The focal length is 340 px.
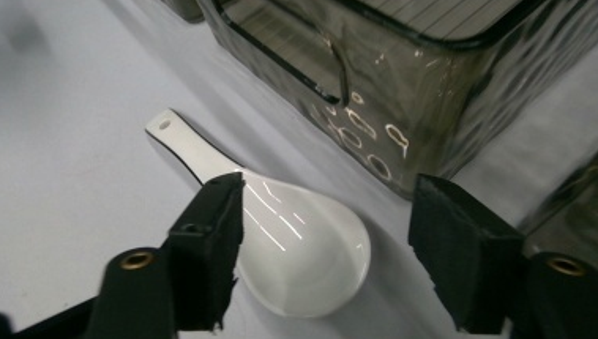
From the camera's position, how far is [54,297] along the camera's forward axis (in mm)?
142

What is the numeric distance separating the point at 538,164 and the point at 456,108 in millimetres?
68

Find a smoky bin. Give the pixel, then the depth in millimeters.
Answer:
[433, 84], 79 millimeters

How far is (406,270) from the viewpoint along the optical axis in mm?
121

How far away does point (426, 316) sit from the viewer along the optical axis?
4.47 inches

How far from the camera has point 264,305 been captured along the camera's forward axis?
0.120m

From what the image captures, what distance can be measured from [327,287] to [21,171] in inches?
7.03

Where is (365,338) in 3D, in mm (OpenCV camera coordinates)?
(22, 56, 114)

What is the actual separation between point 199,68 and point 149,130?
0.151 ft

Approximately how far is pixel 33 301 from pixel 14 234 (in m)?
0.040

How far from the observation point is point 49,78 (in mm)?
218

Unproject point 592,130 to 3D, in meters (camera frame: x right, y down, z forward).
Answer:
(0.113, -0.015, 0.133)

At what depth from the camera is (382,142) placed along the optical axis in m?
0.115

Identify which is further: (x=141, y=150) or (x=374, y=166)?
(x=141, y=150)

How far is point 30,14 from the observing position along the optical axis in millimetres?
262

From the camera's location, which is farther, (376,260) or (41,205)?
(41,205)

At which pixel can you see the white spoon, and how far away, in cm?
(306,249), 12.3 cm

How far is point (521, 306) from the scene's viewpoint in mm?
62

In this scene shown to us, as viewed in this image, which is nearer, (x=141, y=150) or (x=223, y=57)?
(x=141, y=150)
